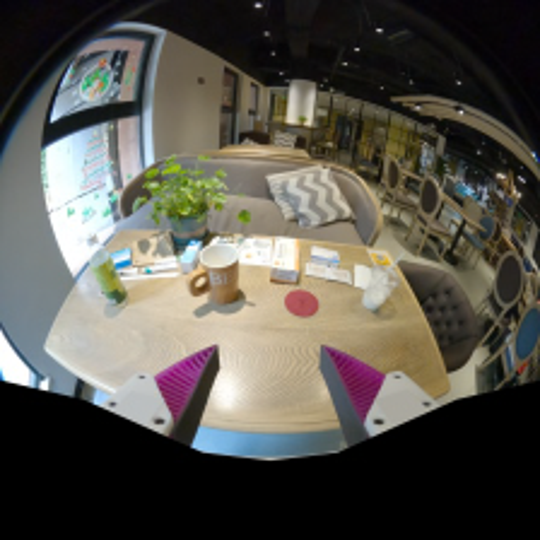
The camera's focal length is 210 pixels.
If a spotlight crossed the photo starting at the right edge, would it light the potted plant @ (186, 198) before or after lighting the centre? after
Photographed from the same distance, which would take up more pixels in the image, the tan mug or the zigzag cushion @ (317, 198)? the zigzag cushion
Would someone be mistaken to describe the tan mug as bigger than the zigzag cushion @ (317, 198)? yes
